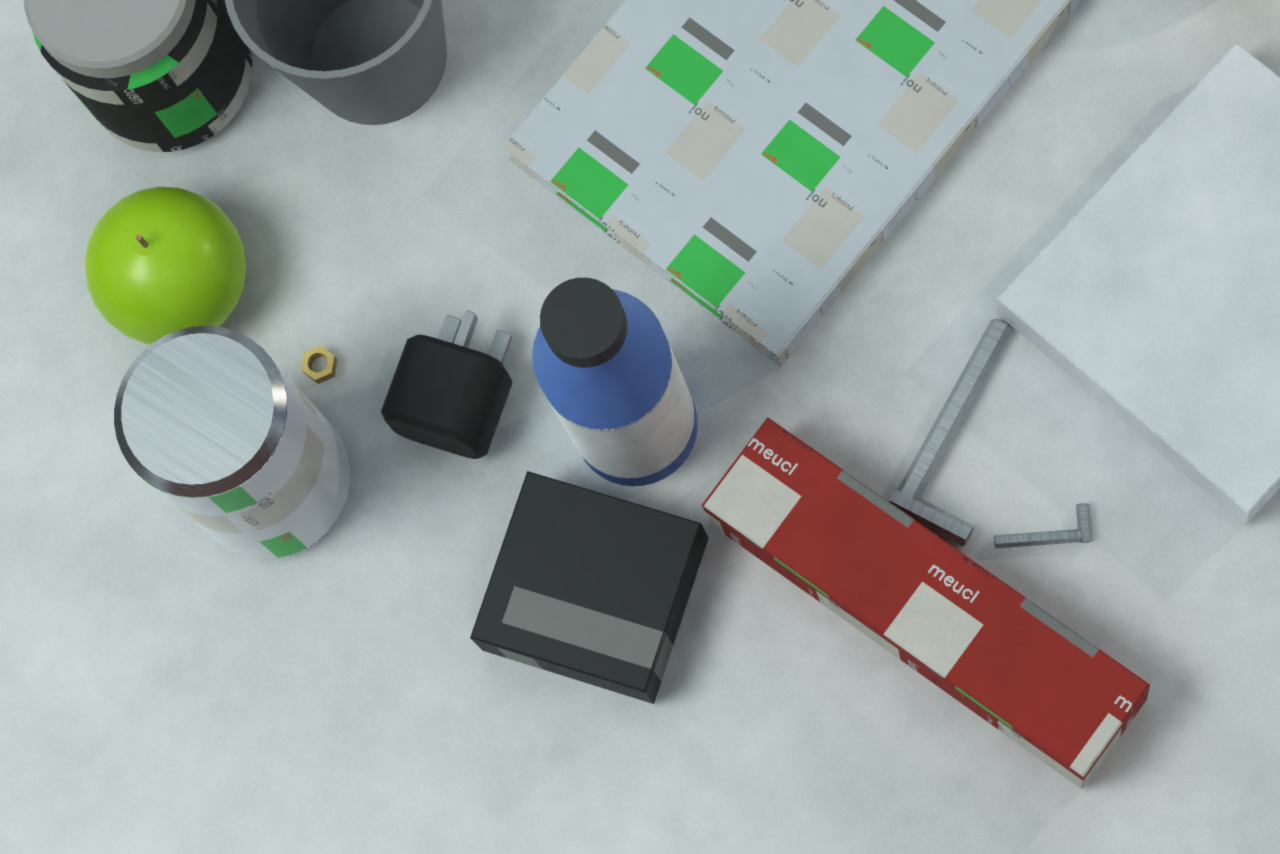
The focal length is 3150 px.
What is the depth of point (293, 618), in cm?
127.4
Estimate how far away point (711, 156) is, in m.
1.28
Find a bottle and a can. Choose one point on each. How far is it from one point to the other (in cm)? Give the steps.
Bottle: at (614, 382), depth ≈ 114.6 cm
Can: at (232, 442), depth ≈ 116.6 cm
Offset in the image plane ≈ 14.3 cm
Depth offset = 116.6 - 114.6 = 2.0 cm
Total distance = √(offset in the image plane² + depth offset²) = √(14.3² + 2.0²) = 14.4 cm
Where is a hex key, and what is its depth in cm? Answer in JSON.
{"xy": [944, 437], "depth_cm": 125.1}
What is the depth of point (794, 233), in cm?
126.9
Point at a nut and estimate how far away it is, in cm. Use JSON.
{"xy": [314, 355], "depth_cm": 129.5}
